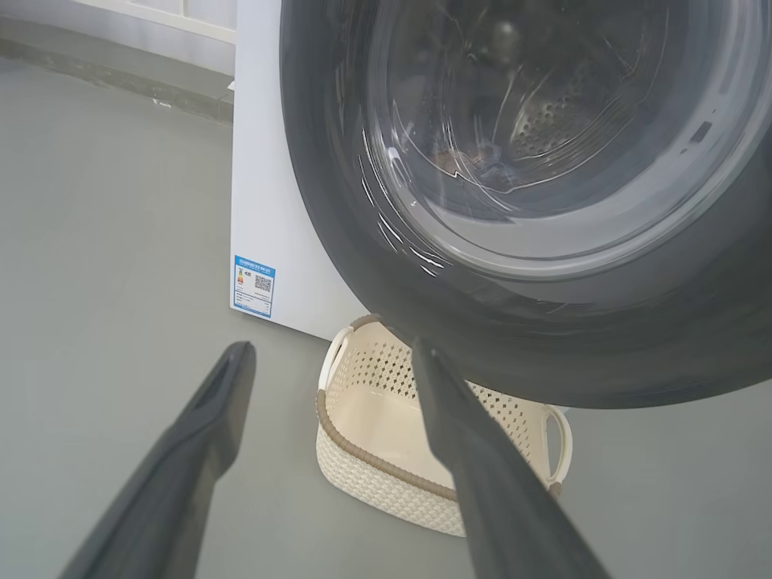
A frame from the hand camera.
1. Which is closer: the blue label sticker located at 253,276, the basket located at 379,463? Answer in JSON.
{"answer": "basket"}
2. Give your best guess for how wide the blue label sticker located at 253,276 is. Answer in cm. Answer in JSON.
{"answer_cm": 6.7}
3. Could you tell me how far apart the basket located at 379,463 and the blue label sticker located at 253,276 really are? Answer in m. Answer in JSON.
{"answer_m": 0.330}
